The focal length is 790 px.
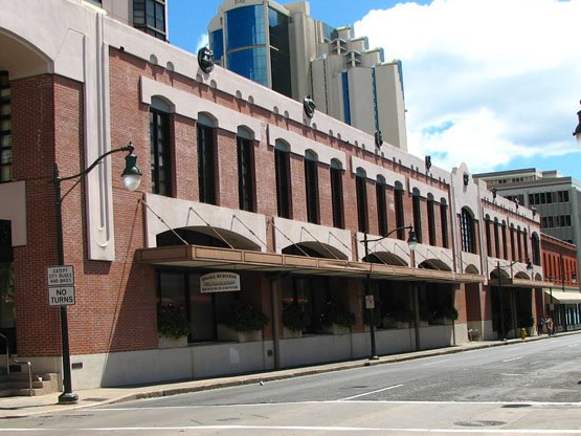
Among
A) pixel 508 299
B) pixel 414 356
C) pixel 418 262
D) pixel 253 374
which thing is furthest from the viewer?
pixel 508 299

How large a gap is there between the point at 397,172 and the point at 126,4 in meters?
45.2

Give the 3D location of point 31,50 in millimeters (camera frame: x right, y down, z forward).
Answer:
(-6897, -4448, 21433)

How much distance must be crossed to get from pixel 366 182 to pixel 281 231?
974cm

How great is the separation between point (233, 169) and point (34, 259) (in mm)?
9698

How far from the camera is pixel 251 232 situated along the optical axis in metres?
29.4

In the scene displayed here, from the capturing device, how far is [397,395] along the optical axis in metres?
15.8

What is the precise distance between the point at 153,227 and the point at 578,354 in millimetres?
14730

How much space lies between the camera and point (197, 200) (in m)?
26.8

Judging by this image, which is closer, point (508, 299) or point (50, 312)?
point (50, 312)

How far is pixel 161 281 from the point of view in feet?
83.2

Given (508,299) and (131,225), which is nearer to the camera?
(131,225)

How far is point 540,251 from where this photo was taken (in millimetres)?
73271

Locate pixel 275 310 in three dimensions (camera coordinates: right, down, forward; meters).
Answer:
(-0.55, 3.47, 29.66)

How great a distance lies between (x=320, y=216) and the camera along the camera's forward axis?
35.1m

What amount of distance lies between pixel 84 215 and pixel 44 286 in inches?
90.6

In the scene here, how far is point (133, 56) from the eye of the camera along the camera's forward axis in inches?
978

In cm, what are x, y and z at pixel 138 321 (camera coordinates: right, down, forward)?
(-451, 307, 2356)

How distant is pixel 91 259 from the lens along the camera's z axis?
22.1 meters

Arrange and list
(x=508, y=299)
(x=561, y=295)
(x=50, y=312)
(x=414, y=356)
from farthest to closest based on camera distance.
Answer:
(x=561, y=295) > (x=508, y=299) > (x=414, y=356) > (x=50, y=312)

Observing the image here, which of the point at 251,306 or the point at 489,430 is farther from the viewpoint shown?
the point at 251,306

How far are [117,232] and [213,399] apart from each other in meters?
7.36

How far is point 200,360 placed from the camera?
25.4m
